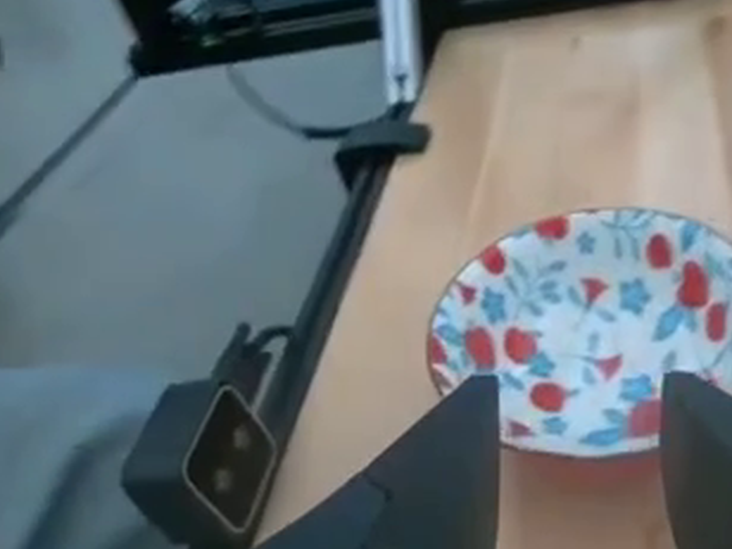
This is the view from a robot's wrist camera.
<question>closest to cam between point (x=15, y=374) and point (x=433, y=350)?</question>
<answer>Point (x=433, y=350)</answer>
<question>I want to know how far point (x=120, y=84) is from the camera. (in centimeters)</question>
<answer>Approx. 311.7 cm</answer>
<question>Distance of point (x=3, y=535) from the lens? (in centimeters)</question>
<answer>Approx. 54.8 cm</answer>
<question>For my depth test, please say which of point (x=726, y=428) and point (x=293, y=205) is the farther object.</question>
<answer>Point (x=293, y=205)</answer>
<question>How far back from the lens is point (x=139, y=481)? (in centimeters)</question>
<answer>Approx. 28.0 cm</answer>
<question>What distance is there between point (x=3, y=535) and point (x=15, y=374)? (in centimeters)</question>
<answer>Approx. 13.3 cm</answer>
